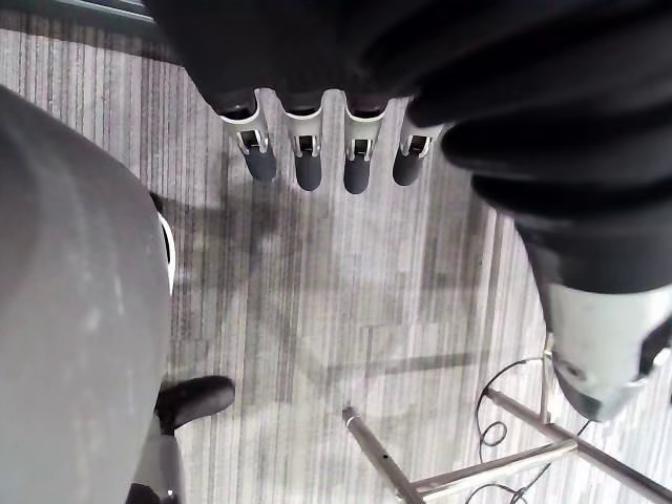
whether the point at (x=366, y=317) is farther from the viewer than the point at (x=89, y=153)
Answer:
Yes
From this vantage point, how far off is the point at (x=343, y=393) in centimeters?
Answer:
65.8 cm
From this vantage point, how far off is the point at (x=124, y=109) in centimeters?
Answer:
47.8 cm
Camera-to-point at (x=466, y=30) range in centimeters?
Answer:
5.4 cm
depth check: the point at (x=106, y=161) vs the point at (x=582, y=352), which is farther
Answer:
The point at (x=106, y=161)
